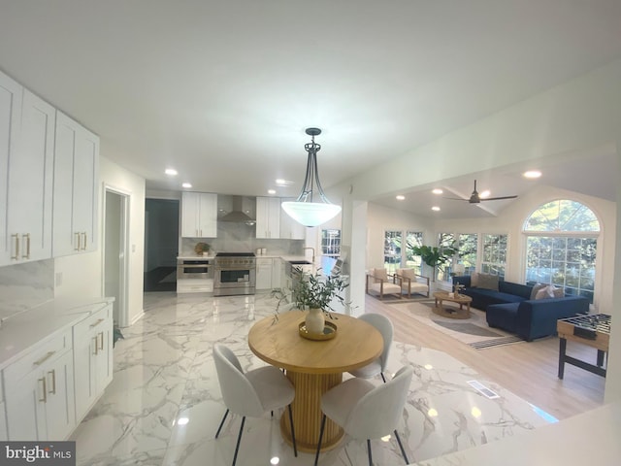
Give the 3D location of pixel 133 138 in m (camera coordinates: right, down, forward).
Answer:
(-1.68, -0.90, 2.46)

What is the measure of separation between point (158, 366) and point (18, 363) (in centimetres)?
178

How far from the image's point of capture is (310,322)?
6.73 ft

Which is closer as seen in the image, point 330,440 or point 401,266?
point 330,440

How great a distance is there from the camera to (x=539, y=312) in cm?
414

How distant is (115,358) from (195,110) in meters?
2.99

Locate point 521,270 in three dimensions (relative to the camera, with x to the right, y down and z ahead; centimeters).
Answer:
(490, 87, 603)

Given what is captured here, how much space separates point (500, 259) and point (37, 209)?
8.29 m

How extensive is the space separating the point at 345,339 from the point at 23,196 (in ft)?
7.61

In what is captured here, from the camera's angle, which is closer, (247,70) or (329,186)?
(247,70)

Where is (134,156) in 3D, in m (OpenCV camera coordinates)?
(-2.09, -0.91, 3.09)

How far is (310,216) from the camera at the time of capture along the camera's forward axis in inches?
85.5

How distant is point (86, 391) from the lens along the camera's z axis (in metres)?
1.95

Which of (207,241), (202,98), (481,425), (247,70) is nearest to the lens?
(247,70)

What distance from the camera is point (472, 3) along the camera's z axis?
0.92 metres

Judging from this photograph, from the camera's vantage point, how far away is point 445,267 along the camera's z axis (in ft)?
26.4

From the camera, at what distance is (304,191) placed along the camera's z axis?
2375mm

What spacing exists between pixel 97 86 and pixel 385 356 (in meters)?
2.87

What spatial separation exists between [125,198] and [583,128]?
4911 millimetres

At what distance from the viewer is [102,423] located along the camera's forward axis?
2.04 metres

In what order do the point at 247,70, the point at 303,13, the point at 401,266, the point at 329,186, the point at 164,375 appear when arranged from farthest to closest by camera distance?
the point at 401,266, the point at 329,186, the point at 164,375, the point at 247,70, the point at 303,13

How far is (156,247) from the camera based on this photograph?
288 inches

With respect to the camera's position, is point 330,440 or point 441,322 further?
point 441,322
